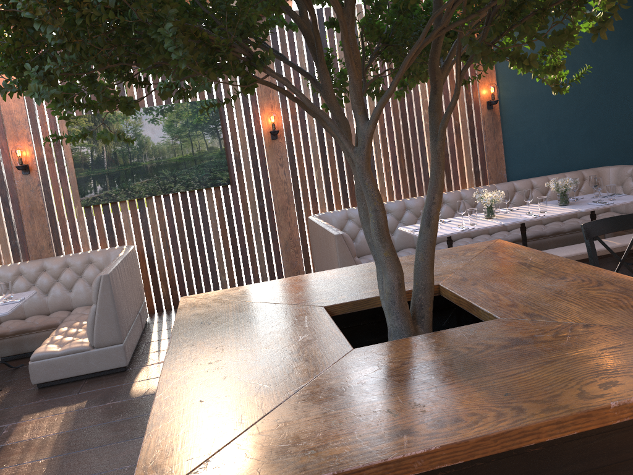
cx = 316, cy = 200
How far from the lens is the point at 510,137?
23.0 ft

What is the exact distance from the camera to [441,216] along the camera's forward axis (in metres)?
6.61

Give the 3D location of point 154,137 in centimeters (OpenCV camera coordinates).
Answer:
(-181, -70, 613)

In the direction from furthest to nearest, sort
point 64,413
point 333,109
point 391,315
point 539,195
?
1. point 539,195
2. point 64,413
3. point 333,109
4. point 391,315

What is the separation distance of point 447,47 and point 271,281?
144 cm

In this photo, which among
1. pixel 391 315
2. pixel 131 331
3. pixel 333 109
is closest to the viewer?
pixel 391 315

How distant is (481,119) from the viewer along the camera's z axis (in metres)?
6.88

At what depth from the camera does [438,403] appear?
1.35m

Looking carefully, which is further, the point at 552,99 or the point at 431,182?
the point at 552,99

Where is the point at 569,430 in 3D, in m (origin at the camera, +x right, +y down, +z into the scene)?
(0.56, 0.51, 1.22)

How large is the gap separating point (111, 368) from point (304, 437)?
3.81m

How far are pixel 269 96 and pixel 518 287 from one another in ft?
15.4

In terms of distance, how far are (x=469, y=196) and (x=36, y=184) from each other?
498 cm

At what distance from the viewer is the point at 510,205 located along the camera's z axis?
6.76 m

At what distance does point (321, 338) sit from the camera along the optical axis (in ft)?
6.30

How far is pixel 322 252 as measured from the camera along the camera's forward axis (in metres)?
5.59

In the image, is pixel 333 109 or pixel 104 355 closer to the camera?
pixel 333 109

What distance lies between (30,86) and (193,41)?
510 mm

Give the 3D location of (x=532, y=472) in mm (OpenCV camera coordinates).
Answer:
(554, 698, 1404)

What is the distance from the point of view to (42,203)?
6024mm

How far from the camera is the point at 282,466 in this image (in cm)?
118

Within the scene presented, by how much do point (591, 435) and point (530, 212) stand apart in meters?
4.45

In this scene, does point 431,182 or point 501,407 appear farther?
point 431,182
